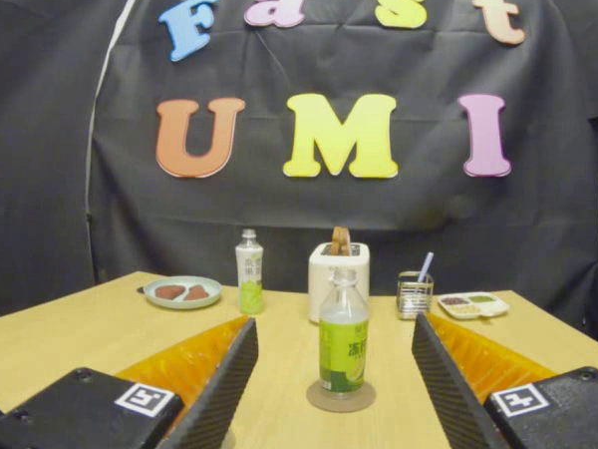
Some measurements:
depth of the point at (x=318, y=215) -> 917 mm
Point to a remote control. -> I don't see any remote control in this image.
Give a pixel on a bottle, and its distance along the optical axis in millimeters. -> (x=344, y=344), 364 mm
Check whether the distance from the camera to the point at (x=397, y=315) exceeds 1000 mm. (yes/no) -> no
Point to the round coaster, then give the depth in millimeters. -> (x=342, y=405), 357 mm
